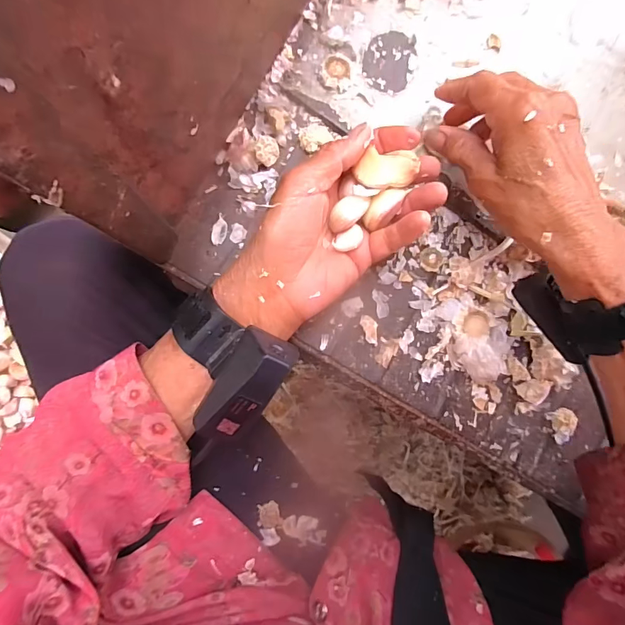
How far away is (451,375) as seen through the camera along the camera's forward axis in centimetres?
32.5

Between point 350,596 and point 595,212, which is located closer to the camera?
point 595,212

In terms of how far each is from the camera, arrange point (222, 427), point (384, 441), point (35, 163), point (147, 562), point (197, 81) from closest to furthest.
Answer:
point (35, 163), point (197, 81), point (222, 427), point (147, 562), point (384, 441)

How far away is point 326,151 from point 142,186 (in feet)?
0.355

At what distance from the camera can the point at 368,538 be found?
0.369m

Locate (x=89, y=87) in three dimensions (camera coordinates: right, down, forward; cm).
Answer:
(-7.4, -7.5, 13.4)

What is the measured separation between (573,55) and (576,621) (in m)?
0.430

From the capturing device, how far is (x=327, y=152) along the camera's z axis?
0.800 feet

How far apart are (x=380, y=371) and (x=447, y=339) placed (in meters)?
0.060

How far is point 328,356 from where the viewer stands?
305mm

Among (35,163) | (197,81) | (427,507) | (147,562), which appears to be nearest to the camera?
(35,163)

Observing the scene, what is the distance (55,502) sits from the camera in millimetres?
229

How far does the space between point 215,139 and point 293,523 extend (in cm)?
31.8

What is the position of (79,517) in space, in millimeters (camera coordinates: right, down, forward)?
(-140, 123, 239)

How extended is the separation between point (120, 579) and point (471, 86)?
0.430 meters

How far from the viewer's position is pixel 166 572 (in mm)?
303

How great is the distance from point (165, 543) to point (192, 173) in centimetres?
27.6

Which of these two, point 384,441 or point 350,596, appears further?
point 384,441

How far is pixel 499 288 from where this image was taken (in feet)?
1.087

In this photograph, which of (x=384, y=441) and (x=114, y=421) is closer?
(x=114, y=421)

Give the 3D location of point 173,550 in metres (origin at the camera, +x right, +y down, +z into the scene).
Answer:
(-0.107, 0.183, 0.309)

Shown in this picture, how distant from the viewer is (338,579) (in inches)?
13.16

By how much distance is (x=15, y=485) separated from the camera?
0.767ft
